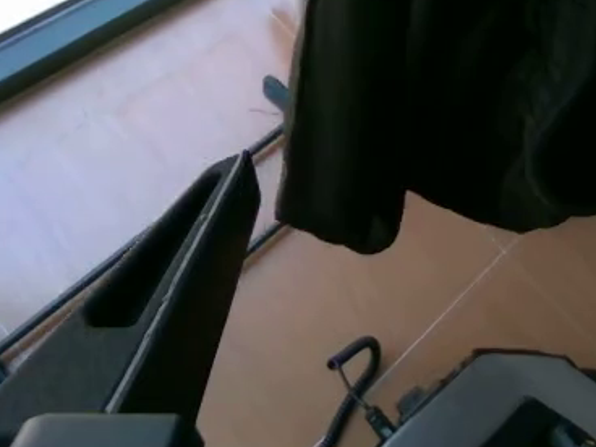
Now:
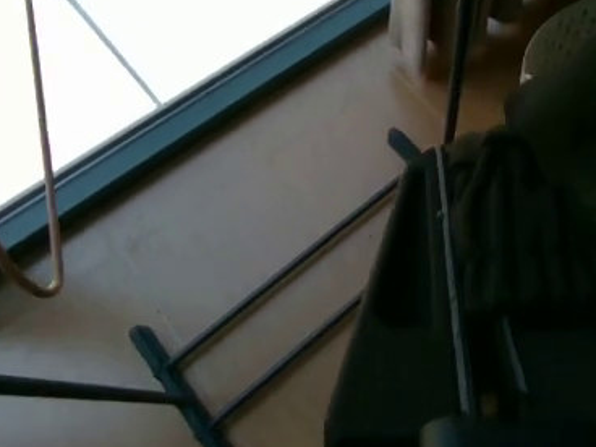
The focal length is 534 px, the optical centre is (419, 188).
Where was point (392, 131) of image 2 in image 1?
[268, 80]
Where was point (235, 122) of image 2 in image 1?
[76, 66]
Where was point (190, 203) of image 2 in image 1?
[16, 161]
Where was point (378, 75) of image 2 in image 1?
[251, 19]
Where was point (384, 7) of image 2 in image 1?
out of view
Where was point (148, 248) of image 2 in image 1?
out of view
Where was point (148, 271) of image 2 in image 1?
out of view
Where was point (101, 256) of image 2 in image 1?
out of view
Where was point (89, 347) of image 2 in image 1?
out of view
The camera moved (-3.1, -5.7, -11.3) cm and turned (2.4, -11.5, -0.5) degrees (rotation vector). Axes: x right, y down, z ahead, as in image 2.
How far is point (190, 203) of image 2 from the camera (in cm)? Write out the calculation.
In image 1: (16, 161)
Lens distortion: too large to triangulate
Depth by eye ≈ 152.5 cm
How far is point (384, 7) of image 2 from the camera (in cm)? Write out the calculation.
In image 1: out of view, so can't triangulate
Depth by eye ≈ 181.1 cm
